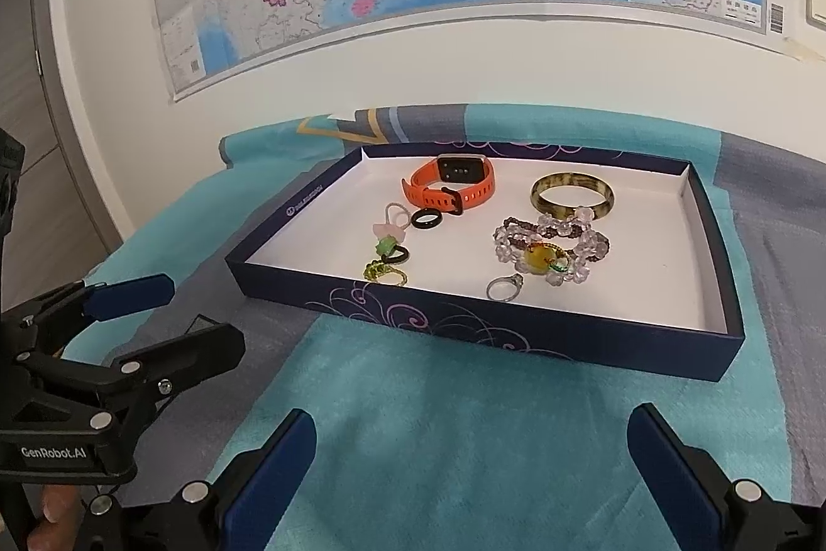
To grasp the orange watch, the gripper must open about 2.8 inches.
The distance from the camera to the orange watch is 11.7 inches.
